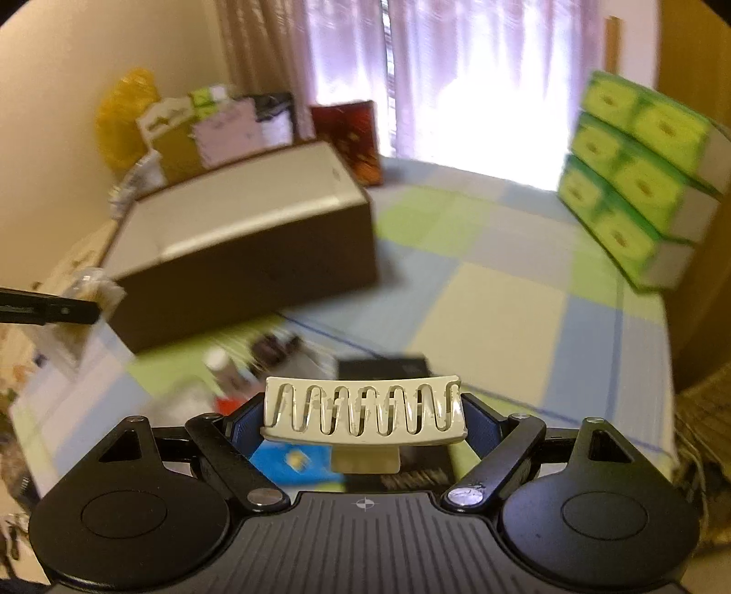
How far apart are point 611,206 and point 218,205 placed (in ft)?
2.022

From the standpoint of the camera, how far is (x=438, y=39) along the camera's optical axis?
1.029 meters

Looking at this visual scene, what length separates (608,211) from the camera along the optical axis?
387mm

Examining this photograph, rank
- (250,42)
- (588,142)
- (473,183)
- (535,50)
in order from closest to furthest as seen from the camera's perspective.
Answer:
(588,142) → (473,183) → (535,50) → (250,42)

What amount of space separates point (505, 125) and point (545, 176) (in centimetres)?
27.4

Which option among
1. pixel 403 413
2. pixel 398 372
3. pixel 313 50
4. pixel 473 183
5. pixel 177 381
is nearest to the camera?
pixel 403 413

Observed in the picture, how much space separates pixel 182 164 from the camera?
110.0 cm

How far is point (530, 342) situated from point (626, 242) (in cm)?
22.1

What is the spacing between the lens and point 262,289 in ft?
1.202

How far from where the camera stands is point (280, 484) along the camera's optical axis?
0.829 feet

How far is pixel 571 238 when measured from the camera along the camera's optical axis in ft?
1.453

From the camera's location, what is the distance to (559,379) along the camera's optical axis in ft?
0.980

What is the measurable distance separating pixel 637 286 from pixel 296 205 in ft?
1.803

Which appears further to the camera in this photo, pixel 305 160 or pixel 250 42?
pixel 250 42

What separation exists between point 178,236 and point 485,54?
4.226 ft

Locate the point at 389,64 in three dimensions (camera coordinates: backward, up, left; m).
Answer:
(-1.181, 1.087, -0.112)

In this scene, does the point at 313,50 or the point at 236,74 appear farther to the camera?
the point at 236,74

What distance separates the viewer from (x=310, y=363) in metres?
0.306

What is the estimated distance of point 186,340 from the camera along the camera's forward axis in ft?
1.269

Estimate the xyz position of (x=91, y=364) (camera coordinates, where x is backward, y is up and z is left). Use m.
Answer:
(-0.371, -0.069, 0.388)

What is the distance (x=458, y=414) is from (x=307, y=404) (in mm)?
55

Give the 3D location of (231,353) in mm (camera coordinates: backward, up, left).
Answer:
(-368, -43, 150)

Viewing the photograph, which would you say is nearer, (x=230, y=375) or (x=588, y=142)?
(x=230, y=375)
